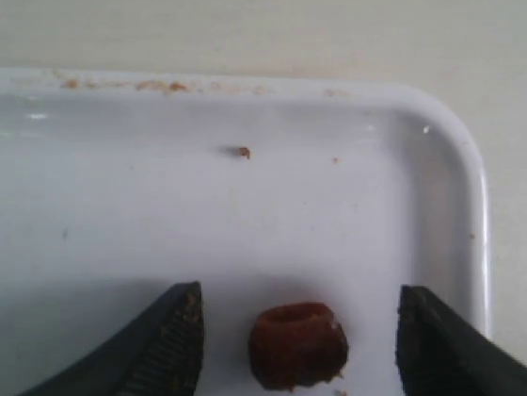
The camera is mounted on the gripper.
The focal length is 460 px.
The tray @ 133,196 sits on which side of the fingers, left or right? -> left
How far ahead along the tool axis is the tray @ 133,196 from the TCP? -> 1.7 centimetres
